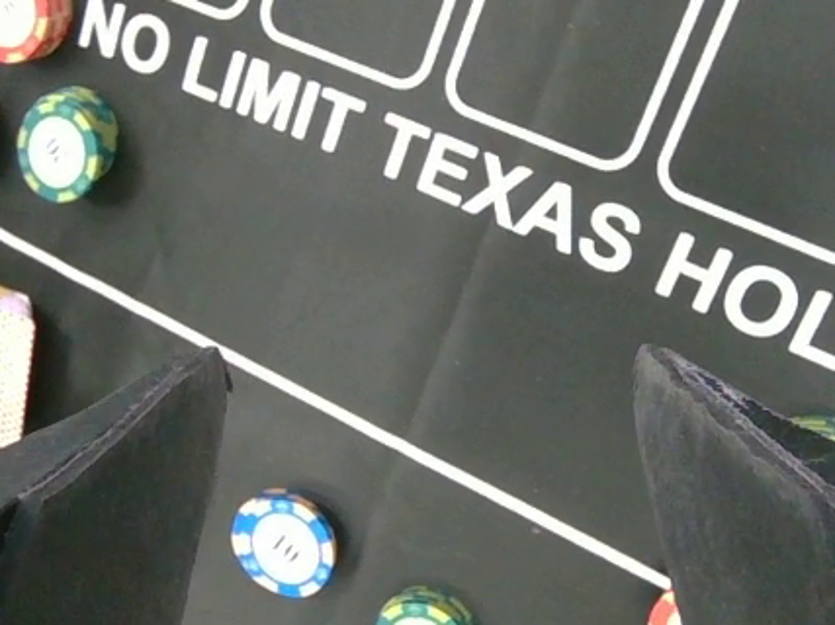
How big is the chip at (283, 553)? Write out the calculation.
Physical size ≈ 4.3 cm
Edge pixels: (283, 491), (283, 596)
Size in pixels = 596 - 491 = 105 px
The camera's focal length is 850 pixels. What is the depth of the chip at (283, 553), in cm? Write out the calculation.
Distance = focal length · physical size / size in pixels = 850 · 4.3 / 105 = 34.8 cm
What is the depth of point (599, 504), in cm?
30.1
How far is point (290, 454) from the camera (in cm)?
34.2
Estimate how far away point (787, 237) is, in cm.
26.8
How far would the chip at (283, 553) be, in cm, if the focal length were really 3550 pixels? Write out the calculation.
Distance = focal length · physical size / size in pixels = 3550 · 4.3 / 105 = 145.4 cm
